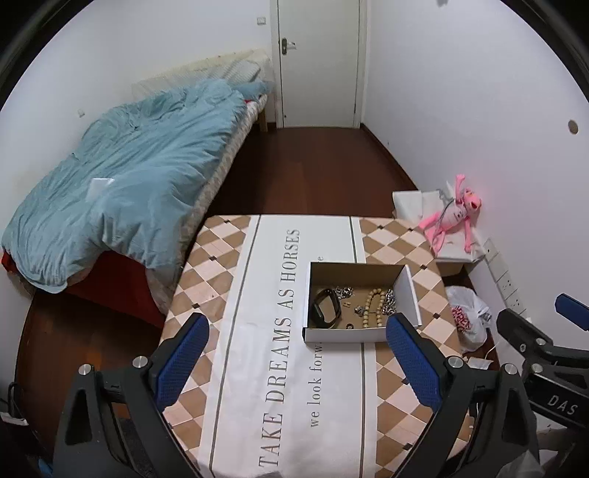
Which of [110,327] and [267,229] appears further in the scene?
[110,327]

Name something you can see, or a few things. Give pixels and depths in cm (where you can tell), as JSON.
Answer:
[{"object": "black band", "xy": [326, 308]}, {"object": "open cardboard box", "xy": [342, 335], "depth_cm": 31.7}, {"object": "wooden bead bracelet", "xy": [370, 307]}, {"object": "door", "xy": [318, 63], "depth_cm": 166.3}, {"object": "blue duvet", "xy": [122, 191], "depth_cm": 40.3}, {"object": "white lettered runner", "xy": [258, 331], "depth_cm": 36.9}]

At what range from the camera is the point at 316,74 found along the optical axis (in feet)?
5.784

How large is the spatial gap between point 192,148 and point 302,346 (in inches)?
26.09

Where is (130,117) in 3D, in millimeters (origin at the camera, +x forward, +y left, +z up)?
(1264, 1396, 1118)

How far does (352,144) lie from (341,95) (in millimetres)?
617

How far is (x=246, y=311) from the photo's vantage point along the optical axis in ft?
1.295

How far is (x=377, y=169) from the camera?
1620mm

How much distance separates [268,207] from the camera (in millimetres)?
1308

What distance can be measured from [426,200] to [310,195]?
69.8 centimetres

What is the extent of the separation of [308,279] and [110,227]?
0.436 metres

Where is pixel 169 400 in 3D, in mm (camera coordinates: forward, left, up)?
(63, 49, -58)

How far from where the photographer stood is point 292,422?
0.266m

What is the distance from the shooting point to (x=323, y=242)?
50.3cm

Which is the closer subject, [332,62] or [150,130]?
[150,130]

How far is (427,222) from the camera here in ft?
2.873

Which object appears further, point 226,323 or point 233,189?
point 233,189

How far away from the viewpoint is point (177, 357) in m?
0.075
